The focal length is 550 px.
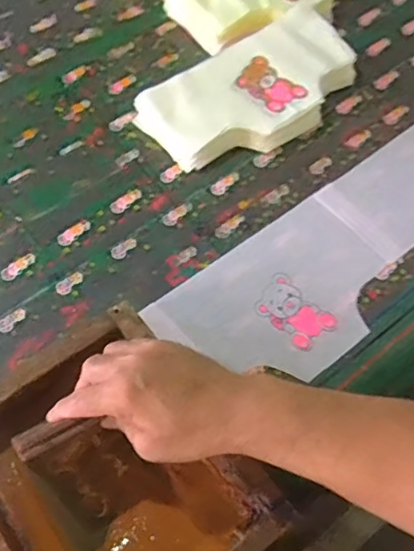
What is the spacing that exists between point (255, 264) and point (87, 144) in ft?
0.864

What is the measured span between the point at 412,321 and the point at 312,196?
19.0 centimetres

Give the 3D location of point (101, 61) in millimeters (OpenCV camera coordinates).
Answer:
(-149, -286, 787)

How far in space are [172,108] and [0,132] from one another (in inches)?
8.62

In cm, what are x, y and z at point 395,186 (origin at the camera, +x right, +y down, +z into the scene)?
(23.1, -10.5, 76.0)

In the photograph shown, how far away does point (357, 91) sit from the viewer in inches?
32.68

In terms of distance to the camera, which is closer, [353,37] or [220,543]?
[220,543]

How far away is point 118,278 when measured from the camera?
0.613m

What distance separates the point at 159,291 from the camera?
2.016 ft

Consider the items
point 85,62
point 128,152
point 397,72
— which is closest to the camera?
point 128,152

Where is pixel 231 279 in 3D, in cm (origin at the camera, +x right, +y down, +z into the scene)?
(2.5, 0.7, 63.1)

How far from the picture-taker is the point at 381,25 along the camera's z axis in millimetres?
910

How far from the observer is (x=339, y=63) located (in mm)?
815

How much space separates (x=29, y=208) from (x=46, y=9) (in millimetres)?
359

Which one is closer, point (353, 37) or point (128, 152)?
point (128, 152)

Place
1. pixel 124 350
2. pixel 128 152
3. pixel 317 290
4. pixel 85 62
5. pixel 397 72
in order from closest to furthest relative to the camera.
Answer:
1. pixel 124 350
2. pixel 317 290
3. pixel 128 152
4. pixel 85 62
5. pixel 397 72

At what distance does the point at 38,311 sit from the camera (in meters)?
0.574

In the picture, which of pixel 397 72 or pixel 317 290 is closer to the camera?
pixel 317 290

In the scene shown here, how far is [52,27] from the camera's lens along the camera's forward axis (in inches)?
32.02

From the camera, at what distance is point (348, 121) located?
31.39 inches

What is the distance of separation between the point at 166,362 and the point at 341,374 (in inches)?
10.47

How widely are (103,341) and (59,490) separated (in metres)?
0.149

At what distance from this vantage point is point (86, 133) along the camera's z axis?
2.370ft
